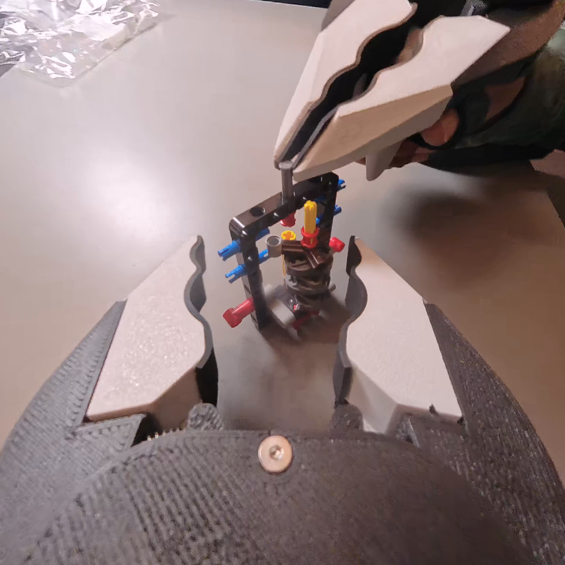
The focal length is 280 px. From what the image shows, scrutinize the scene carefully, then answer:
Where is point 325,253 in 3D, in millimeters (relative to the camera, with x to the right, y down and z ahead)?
(20, -15, 130)

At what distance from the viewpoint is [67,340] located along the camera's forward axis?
16.6 centimetres

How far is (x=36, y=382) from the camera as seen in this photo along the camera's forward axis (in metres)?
0.155

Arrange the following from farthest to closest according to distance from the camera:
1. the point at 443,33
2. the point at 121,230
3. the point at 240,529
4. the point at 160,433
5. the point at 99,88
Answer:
the point at 99,88
the point at 121,230
the point at 443,33
the point at 160,433
the point at 240,529

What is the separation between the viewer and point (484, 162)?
26.4cm

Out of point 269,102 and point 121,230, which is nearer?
point 121,230

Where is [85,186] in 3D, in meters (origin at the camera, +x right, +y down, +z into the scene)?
(-0.162, -0.080, 0.220)

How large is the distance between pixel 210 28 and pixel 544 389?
0.533 m

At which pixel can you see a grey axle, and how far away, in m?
[285,182], 0.105 m

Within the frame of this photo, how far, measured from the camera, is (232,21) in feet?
1.256

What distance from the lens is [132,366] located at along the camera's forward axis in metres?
0.071

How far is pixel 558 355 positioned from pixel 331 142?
20.6 cm

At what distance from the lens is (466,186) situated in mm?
254

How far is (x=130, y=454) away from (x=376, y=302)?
0.075 meters

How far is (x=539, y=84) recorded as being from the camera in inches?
7.04

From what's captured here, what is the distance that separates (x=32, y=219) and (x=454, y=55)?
275mm

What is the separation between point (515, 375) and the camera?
17.8 centimetres

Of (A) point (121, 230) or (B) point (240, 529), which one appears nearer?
(B) point (240, 529)
